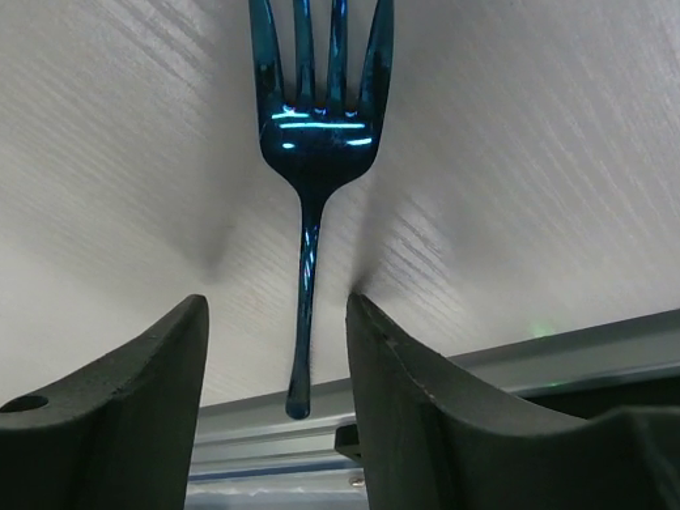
<question>How far would my fingertips travel in a straight line to get to the fork? (Unit: centimetres) Number only.</question>
<answer>6.4</answer>
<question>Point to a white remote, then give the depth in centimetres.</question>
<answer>Not in this picture.</answer>
